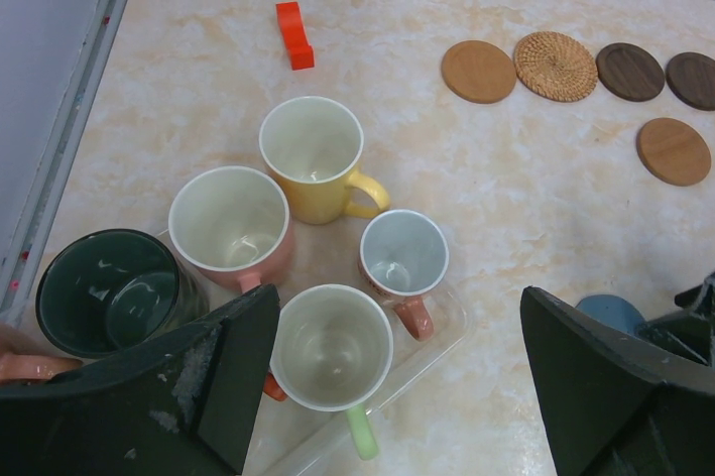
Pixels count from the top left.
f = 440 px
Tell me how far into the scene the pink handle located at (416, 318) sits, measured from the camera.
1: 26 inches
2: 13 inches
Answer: 2
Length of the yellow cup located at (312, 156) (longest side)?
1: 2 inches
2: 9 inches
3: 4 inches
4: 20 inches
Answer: 3
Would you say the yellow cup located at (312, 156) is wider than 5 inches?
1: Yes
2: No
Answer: 2
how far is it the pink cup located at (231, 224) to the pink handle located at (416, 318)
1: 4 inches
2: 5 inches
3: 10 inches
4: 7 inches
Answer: 4
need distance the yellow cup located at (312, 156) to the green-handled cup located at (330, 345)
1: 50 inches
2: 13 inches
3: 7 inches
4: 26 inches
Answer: 3
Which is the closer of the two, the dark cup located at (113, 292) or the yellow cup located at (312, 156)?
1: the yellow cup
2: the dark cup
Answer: 2
